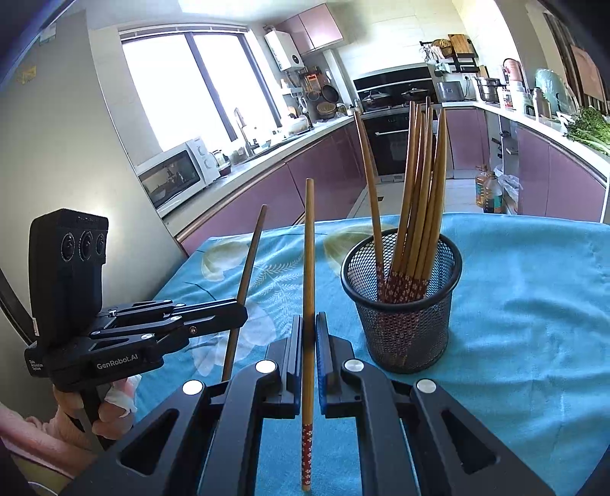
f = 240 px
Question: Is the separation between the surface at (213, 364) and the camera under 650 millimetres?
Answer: Yes

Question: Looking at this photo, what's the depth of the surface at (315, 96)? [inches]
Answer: Estimated at 88.8 inches.

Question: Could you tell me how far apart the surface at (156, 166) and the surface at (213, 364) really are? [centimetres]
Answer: Roughly 88.2 centimetres.

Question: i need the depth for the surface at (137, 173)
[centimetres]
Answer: Looks like 68.9 centimetres.

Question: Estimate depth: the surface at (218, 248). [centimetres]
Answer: Estimated at 53.1 centimetres.

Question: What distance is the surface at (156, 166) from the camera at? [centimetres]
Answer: The camera is 76.4 centimetres from the surface at (156, 166).

